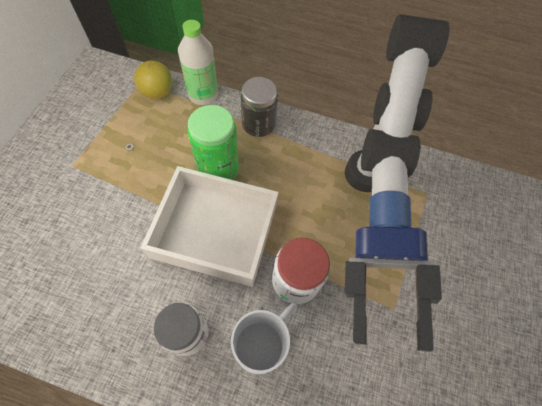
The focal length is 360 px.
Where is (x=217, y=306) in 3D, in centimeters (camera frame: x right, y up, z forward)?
(-8.6, -16.8, 58.9)

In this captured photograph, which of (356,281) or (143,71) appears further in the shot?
(143,71)

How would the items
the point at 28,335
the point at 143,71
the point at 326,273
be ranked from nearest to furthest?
the point at 326,273, the point at 28,335, the point at 143,71

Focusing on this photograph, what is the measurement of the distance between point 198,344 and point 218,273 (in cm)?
11.3

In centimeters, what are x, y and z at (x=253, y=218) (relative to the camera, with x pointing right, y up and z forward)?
(-3.1, -2.9, 65.3)

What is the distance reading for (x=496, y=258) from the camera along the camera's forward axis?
25.47 inches

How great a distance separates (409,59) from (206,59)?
361 mm

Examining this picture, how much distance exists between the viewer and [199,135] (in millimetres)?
559

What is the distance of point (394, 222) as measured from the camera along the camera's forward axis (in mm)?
447

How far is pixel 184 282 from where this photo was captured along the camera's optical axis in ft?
1.979

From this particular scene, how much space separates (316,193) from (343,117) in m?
1.164

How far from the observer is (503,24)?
6.900 ft

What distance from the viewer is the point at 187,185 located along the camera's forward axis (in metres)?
0.677

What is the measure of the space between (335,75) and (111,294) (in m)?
1.620

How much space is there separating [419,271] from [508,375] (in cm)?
30.3

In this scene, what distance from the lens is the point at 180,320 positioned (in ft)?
1.592

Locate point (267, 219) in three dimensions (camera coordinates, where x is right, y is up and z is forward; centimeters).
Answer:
(-0.5, -2.7, 60.1)

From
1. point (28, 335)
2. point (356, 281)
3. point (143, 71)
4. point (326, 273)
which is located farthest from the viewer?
point (143, 71)

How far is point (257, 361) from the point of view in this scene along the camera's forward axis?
1.810ft

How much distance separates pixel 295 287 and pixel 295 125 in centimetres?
37.6

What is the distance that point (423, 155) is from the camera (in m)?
0.738

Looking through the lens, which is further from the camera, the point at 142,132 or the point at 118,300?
the point at 142,132
